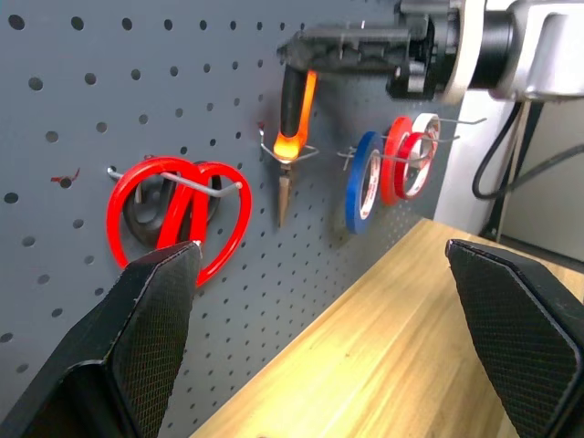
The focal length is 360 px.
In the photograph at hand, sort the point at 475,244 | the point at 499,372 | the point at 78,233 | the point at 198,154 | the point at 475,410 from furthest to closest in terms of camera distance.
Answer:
the point at 475,410 → the point at 198,154 → the point at 78,233 → the point at 475,244 → the point at 499,372

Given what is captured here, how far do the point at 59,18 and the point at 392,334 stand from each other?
43.6 centimetres

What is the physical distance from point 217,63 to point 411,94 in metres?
0.126

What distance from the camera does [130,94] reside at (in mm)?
199

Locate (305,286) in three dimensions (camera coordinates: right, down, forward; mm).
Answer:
(15, 81, 450)

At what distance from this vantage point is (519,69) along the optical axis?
209 mm

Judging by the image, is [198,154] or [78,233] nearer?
[78,233]

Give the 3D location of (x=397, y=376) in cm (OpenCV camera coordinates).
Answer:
(11.6, 17.4, 39.9)

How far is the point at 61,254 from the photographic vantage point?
202mm

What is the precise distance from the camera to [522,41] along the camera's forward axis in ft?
0.665

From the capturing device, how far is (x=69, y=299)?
217mm

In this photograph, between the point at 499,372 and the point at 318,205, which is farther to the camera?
the point at 318,205

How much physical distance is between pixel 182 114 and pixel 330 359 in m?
0.313

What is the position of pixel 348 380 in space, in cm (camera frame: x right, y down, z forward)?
(6.0, 17.4, 39.2)

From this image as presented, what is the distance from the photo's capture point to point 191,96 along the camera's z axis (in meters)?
0.228

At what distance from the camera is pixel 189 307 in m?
0.095

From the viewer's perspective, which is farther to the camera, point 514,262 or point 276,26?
point 276,26

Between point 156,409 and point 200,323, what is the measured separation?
263 mm

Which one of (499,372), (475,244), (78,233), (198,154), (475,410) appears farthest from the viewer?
(475,410)

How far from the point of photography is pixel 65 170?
0.188 m

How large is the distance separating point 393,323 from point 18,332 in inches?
15.48

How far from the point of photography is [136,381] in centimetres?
6.4

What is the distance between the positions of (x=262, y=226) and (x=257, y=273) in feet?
0.180
